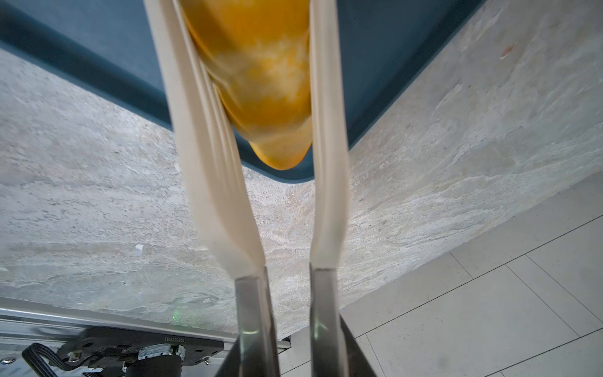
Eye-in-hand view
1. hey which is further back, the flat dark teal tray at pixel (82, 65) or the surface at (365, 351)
The surface at (365, 351).
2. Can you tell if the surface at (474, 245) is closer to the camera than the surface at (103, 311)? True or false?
False.
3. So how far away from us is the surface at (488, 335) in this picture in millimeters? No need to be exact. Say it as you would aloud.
Three hundred seventy-one millimetres.
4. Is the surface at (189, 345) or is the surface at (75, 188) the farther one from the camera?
The surface at (189, 345).
